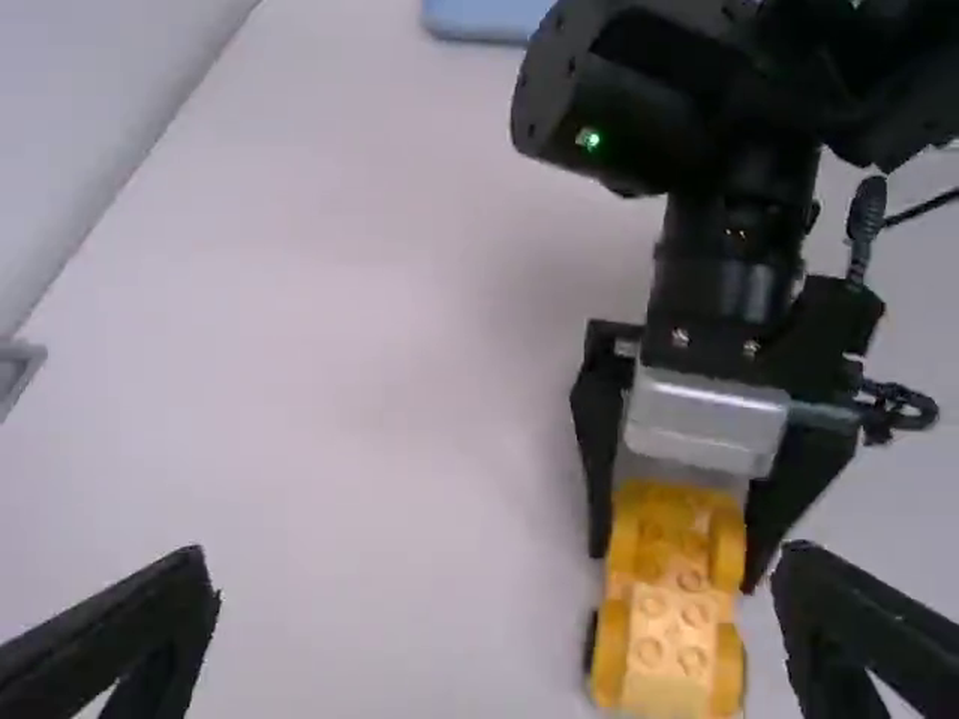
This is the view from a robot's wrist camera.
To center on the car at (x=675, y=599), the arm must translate right.
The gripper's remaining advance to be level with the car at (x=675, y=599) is 94 millimeters.
